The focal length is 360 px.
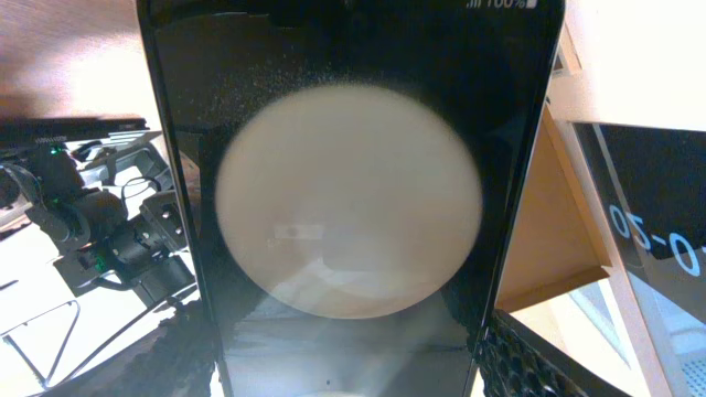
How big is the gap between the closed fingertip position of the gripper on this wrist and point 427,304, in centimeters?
2.2

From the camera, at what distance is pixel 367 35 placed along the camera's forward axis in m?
0.07

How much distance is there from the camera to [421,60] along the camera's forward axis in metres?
0.07

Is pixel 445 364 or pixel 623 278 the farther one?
pixel 623 278

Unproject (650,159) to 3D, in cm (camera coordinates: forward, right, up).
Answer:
(65.1, 54.5, 7.3)

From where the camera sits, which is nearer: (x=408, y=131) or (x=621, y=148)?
(x=408, y=131)

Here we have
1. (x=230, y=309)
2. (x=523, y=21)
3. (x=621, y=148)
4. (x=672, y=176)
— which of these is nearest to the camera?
(x=523, y=21)

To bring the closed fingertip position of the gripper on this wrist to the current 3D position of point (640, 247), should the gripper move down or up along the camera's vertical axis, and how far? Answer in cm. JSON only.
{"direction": "down", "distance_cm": 8.2}

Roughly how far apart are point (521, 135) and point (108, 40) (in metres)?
0.41

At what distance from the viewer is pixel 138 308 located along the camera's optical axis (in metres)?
0.48

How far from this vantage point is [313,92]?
67 millimetres

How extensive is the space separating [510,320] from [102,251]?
0.51m

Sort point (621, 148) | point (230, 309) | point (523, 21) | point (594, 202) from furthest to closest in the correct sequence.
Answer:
point (594, 202), point (621, 148), point (230, 309), point (523, 21)

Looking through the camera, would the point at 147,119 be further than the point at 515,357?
Yes

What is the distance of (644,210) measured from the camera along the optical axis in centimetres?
75.0

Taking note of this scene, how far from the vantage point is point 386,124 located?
0.227ft

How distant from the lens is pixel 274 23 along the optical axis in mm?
63

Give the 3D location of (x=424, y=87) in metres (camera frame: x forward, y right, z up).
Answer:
(0.068, 0.013, 0.021)

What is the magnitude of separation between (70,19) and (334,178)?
0.35 metres

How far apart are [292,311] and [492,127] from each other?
6.1cm

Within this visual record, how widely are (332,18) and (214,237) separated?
5.1 cm

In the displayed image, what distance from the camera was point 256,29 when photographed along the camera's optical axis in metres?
0.06

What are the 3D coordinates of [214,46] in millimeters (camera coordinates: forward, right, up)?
(64, -25, 27)

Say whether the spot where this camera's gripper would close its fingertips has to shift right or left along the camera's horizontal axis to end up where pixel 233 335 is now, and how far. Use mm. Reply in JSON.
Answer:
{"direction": "left", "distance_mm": 30}

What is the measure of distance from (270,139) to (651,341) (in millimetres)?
1305

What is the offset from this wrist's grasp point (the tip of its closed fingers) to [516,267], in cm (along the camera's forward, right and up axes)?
(86.1, 43.8, -14.9)

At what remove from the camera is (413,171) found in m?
0.07
